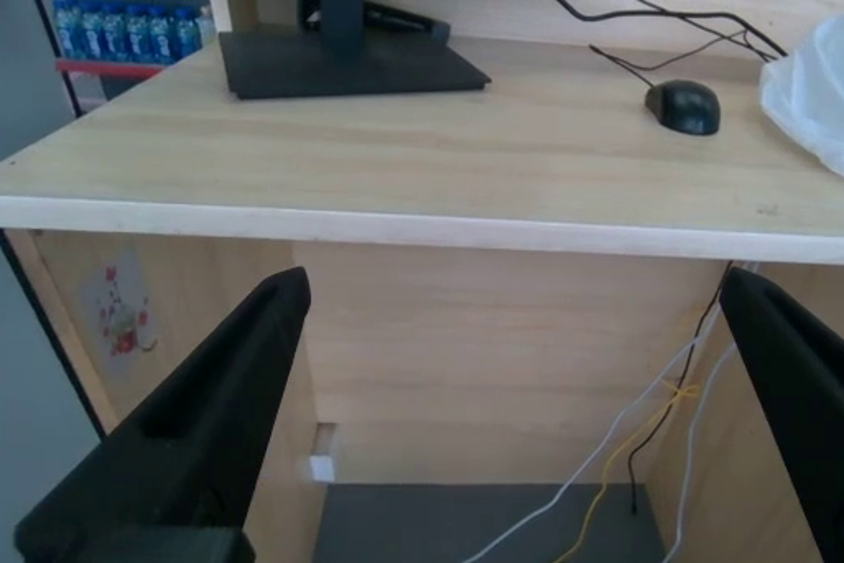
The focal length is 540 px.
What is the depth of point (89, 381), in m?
0.420
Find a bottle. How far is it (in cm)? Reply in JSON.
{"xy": [139, 27], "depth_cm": 149.6}
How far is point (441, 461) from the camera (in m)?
1.209
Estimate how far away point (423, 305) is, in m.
0.917
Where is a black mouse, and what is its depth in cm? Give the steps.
Location: (683, 106)
Edges: (647, 107), (719, 107)
Apparent size = 719 - 647 = 72 px
True size ≈ 6.1 cm
Depth = focal length · true size / apparent size = 540 · 6.1 / 72 = 45.8 cm
